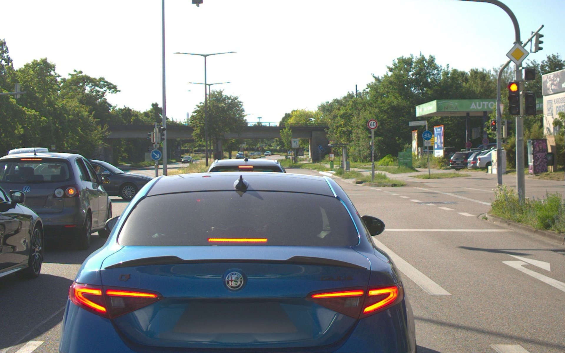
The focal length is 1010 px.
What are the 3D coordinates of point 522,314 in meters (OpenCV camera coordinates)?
(2.41, 1.40, 10.03)

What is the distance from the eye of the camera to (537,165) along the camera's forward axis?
62626 millimetres

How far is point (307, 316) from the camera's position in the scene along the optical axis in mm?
4655

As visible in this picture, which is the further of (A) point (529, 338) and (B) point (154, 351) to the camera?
(A) point (529, 338)

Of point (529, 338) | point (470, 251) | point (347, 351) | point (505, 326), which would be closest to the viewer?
point (347, 351)

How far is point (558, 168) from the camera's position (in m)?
56.6

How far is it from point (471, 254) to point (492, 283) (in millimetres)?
3756

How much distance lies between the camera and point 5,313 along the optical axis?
9.94m

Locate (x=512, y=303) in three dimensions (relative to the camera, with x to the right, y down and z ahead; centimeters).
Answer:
(249, 139, 1080)

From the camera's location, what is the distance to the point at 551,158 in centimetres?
5555

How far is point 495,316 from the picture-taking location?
387 inches

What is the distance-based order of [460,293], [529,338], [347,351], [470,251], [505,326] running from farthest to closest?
1. [470,251]
2. [460,293]
3. [505,326]
4. [529,338]
5. [347,351]

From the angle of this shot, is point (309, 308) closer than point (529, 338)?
Yes

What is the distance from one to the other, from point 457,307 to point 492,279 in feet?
8.81

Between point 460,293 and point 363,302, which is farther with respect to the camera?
point 460,293

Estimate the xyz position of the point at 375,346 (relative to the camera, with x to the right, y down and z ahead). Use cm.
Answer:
(44, 79, 464)

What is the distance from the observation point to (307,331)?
15.2 ft

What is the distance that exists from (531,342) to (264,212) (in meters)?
4.02

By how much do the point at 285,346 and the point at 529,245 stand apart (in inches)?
555

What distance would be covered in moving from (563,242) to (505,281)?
20.4ft

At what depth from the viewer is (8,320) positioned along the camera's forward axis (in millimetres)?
9365

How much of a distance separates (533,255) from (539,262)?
123cm

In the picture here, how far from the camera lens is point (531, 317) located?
9756 millimetres
